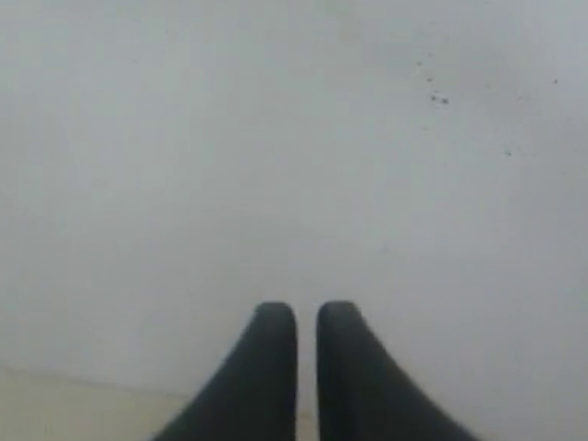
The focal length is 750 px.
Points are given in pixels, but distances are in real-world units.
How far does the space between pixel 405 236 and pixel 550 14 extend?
0.220m

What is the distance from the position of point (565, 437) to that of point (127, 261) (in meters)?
0.437

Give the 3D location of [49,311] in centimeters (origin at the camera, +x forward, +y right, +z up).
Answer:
(69.3, -22.0, -8.2)

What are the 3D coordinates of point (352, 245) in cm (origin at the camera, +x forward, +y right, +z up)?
(66.6, 5.2, -2.2)

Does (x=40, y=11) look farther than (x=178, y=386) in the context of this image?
No

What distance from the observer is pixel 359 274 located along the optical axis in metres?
0.675

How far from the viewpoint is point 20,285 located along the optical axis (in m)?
0.686

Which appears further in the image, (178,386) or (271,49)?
(178,386)

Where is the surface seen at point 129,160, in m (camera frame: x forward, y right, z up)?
(0.643, -0.140, 0.052)

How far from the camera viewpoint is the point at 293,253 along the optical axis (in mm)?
670

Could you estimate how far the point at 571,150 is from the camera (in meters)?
0.634

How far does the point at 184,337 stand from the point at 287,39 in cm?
28.8

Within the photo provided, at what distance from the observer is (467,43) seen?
1.986 ft

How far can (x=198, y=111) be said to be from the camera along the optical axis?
0.627 m

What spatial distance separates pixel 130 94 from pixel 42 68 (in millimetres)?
73

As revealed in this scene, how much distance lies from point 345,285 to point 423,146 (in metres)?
0.144

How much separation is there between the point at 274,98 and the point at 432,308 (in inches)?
9.36

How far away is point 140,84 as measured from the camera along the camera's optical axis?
0.620 m

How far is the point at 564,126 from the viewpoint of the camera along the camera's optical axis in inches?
24.66

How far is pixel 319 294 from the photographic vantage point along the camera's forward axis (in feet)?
2.238
